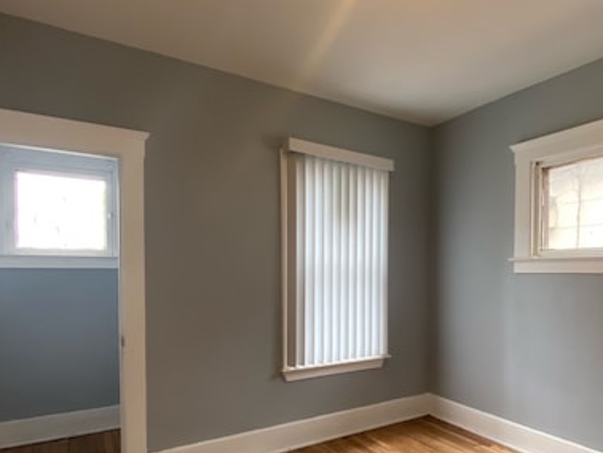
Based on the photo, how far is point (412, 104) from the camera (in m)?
3.52

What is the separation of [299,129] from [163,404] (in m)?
2.09

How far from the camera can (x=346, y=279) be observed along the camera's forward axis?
134 inches

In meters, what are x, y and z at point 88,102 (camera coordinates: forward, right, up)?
(2.68, -1.19, 0.67)

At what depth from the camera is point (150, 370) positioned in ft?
8.66

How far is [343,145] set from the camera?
3.50 metres

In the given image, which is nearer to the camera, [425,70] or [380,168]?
[425,70]

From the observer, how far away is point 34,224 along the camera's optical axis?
367 centimetres

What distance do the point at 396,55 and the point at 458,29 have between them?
410 millimetres

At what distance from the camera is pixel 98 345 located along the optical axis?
12.1 feet

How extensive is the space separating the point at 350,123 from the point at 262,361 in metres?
1.96

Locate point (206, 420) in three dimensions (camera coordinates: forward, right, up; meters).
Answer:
(2.77, -0.62, -1.28)

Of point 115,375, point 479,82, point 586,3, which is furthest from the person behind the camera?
point 115,375

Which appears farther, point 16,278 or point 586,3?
point 16,278

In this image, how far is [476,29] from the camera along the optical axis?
8.09ft

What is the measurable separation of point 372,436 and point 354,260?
141cm

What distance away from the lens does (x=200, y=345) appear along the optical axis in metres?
2.81

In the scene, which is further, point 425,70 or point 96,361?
point 96,361

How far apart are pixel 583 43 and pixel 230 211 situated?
7.75 ft

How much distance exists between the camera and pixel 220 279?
9.58 ft

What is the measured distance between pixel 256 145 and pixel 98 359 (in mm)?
2221

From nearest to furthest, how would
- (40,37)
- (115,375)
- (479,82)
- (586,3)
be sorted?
(586,3) < (40,37) < (479,82) < (115,375)

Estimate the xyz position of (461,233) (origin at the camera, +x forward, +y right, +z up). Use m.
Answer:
(3.57, 1.36, -0.07)
